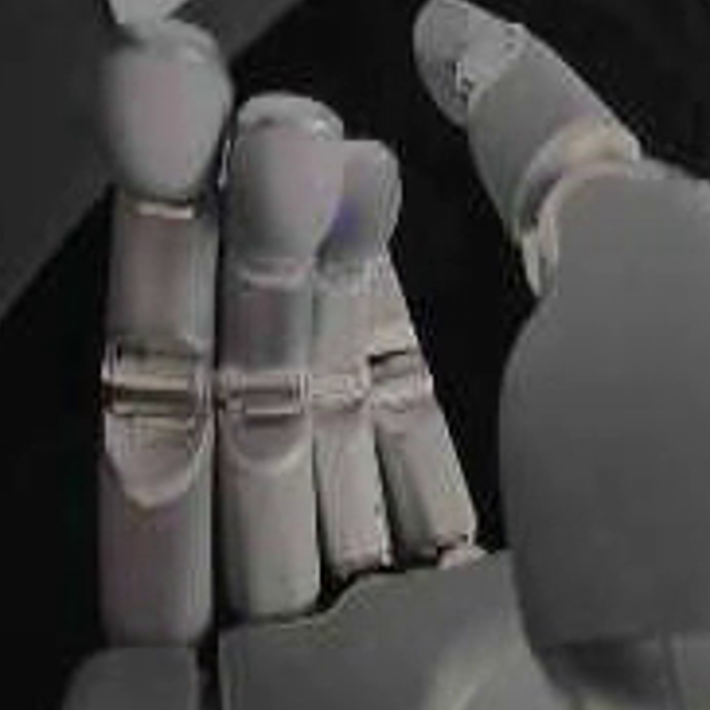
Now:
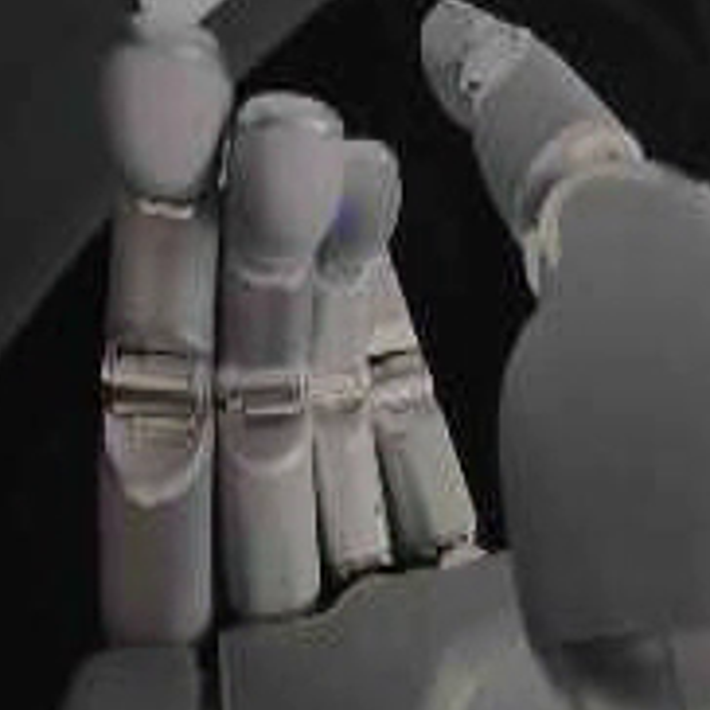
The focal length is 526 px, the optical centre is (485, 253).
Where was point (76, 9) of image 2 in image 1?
[44, 4]
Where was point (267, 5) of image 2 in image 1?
[242, 0]
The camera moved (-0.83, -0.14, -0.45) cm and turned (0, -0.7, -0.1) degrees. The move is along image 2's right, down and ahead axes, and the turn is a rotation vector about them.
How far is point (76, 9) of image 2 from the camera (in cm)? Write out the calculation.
Match in image 1: (44, 4)
Lens distortion: too large to triangulate
Estimated depth ~ 14.0 cm
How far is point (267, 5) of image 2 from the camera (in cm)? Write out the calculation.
Match in image 1: (242, 0)
Lens distortion: too large to triangulate
Estimated depth ~ 24.1 cm
